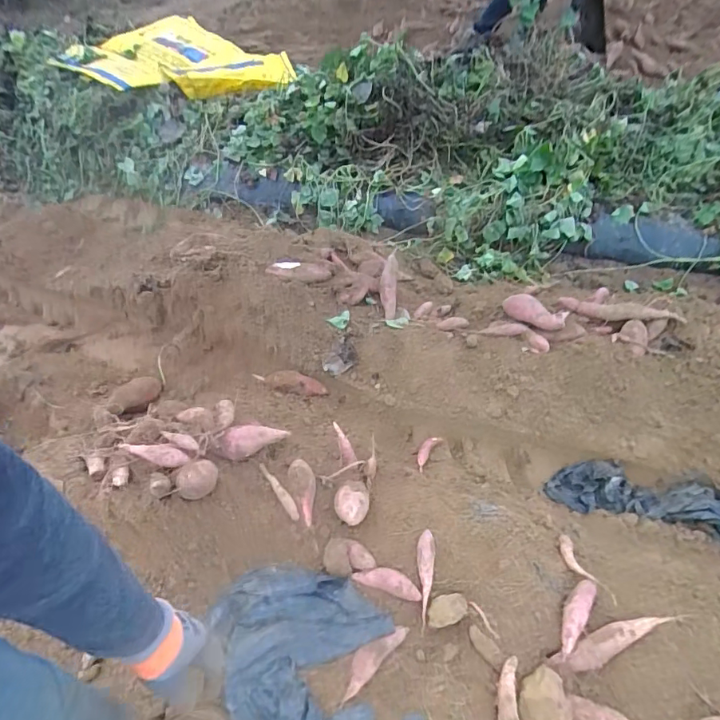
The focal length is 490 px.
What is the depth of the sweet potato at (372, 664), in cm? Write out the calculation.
Endpoints: (407, 627), (341, 705)
Real size ≈ 21.0 cm
Size in the image = √((407 − 341)² + (705 − 627)²) = 102 px
Distance = focal length × real size / size in the image = 490 × 21.0 / 102 = 100.9 cm
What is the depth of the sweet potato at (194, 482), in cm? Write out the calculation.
Endpoints: (175, 480), (217, 480)
Real size ≈ 9.7 cm
Size in the image = 217 − 175 = 42 px
Distance = focal length × real size / size in the image = 490 × 9.7 / 42 = 113.2 cm
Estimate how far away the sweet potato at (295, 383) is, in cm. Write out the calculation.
Endpoints: (251, 375), (327, 389)
Real size ≈ 25.1 cm
Size in the image = √((327 − 251)² + (389 − 375)²) = 77 px
Distance = focal length × real size / size in the image = 490 × 25.1 / 77 = 159.7 cm
